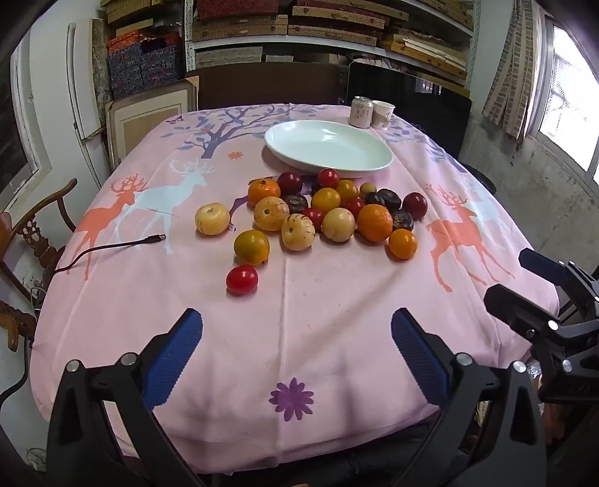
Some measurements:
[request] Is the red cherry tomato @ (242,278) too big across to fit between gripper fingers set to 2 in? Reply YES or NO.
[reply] NO
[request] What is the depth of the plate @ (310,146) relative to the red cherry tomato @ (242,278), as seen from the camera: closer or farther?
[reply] farther
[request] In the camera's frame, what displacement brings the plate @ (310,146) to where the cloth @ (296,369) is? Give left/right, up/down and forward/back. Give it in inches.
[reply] left by 1.2 in; down by 12.3 in; back by 11.2 in
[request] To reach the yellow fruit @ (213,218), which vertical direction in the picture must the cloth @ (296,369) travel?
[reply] up
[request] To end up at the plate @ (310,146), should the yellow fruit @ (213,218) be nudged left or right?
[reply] right
